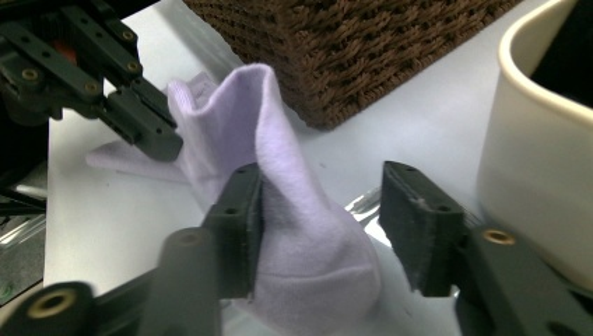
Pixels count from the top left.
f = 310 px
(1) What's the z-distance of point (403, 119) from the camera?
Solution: Depth: 18.1cm.
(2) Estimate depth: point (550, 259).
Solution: Point (550, 259) sits about 11.3cm away.
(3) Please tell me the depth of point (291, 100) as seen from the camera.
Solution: Around 19.8cm.
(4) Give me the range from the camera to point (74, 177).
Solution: 23.3cm from the camera.
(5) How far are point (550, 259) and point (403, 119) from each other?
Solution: It comes to 9.8cm.
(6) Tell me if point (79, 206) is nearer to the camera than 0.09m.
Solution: no
